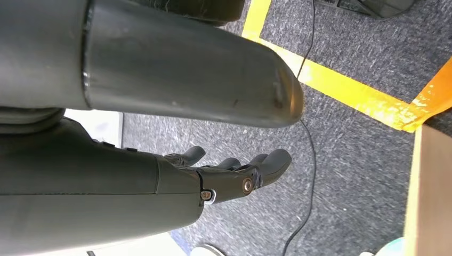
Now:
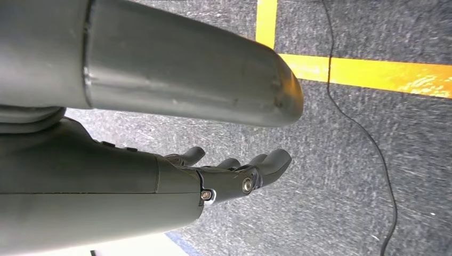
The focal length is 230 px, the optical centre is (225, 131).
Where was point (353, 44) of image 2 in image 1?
[329, 53]
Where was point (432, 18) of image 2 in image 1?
[395, 53]
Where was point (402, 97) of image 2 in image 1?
[352, 113]
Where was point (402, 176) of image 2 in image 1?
[332, 176]
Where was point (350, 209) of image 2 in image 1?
[287, 192]
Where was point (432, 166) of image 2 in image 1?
[356, 173]
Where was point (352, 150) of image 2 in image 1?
[302, 146]
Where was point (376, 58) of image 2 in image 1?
[343, 72]
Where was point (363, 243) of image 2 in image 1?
[288, 220]
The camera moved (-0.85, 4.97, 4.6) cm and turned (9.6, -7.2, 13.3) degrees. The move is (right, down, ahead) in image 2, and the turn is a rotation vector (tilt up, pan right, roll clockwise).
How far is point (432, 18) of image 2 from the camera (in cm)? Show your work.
Match in image 1: (395, 53)
Lens distortion: small
With the camera's turn undone = (395, 53) rotated by (-9.6, 7.2, -13.3) degrees = (412, 47)
Parallax in y = 47 - 18 = 29 px
Pixels from centre = 47 - 131 = -84 px
Depth = (focal length * move down - pixels from centre * move ahead) / parallax = (230 * 4.97 - (-84) * 4.6) / 29 = (1143.1 - (-386.4)) / 29 = 1529.5 / 29 = 52.7 cm
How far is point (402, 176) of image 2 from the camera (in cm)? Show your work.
Match in image 1: (332, 176)
Lens distortion: small
With the camera's turn undone = (332, 176) rotated by (-9.6, 7.2, -13.3) degrees = (388, 189)
Parallax in x = 388 - 402 = -14 px
Pixels from centre = 388 - 225 = 163 px
Depth = (focal length * move right - pixels from centre * move ahead) / parallax = (230 * (-0.85) - 163 * 4.6) / (-14) = (-195.5 - 749.8) / (-14) = -945.3 / (-14) = 67.5 cm
